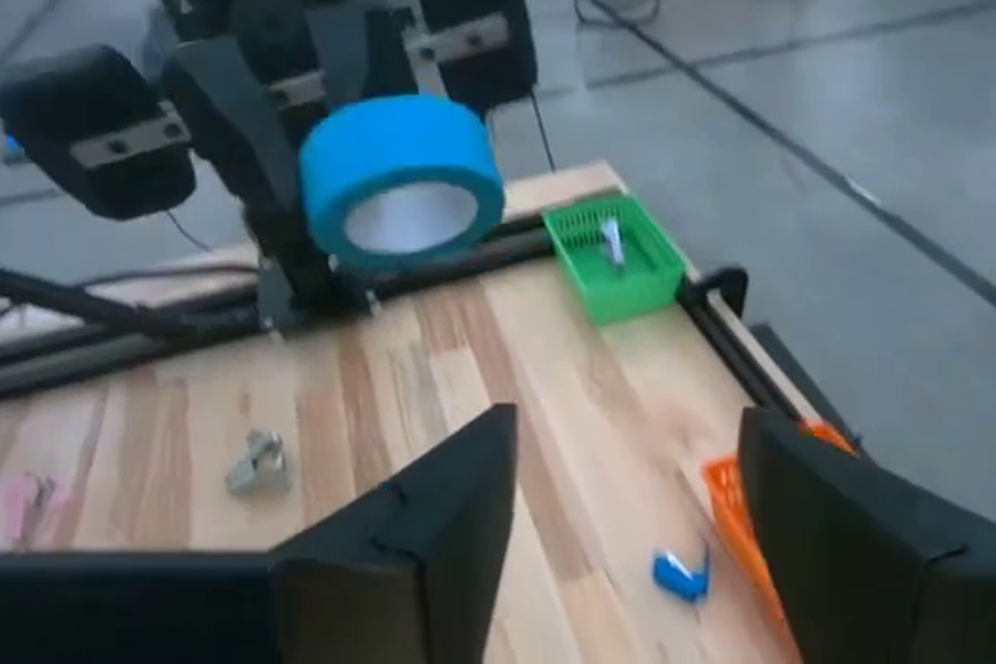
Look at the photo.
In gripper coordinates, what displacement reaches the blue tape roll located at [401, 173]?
left by 5.8 cm; up by 3.5 cm; forward by 7.8 cm

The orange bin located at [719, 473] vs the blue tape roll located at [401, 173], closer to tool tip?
blue tape roll

